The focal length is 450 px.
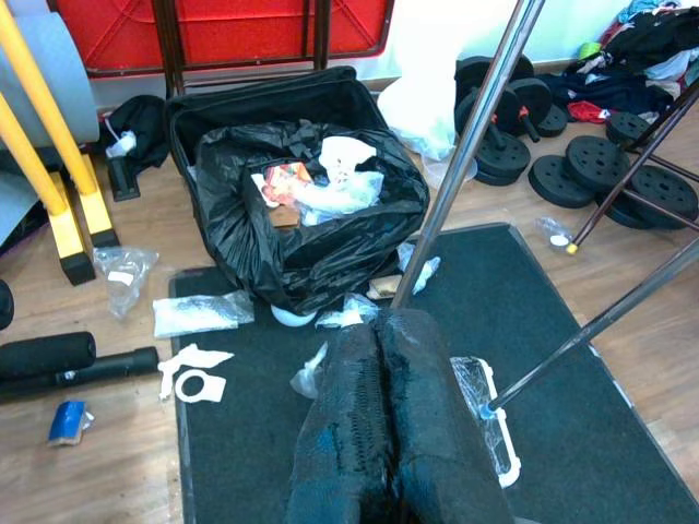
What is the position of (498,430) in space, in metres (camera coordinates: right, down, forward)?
(0.271, 0.324, 0.845)

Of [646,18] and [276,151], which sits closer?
[276,151]

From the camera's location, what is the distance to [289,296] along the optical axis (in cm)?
89.4

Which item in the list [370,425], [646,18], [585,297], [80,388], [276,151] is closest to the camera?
[370,425]

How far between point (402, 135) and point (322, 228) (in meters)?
0.607

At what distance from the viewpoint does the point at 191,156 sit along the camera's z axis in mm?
915

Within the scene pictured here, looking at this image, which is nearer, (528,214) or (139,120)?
(139,120)

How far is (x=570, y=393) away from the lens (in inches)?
39.39

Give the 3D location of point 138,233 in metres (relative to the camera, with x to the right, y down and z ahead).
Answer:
(-0.517, -0.069, 1.033)

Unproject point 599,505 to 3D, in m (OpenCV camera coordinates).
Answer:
(0.474, 0.480, 0.867)

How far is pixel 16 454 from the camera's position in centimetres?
73.8

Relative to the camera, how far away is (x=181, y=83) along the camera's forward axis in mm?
1092

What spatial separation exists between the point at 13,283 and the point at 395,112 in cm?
106.8

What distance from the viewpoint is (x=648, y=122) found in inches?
63.33

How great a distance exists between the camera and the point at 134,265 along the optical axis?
94.9 cm

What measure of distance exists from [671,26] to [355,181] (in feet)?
4.717

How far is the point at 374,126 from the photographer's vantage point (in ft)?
3.443

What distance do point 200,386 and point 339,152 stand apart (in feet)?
1.863

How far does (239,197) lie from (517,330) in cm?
71.3

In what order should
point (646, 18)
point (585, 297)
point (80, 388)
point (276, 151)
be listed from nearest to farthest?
point (80, 388) < point (276, 151) < point (585, 297) < point (646, 18)

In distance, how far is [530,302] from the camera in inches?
44.13

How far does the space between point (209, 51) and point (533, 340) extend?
108.0 centimetres

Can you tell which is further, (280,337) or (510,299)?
(510,299)
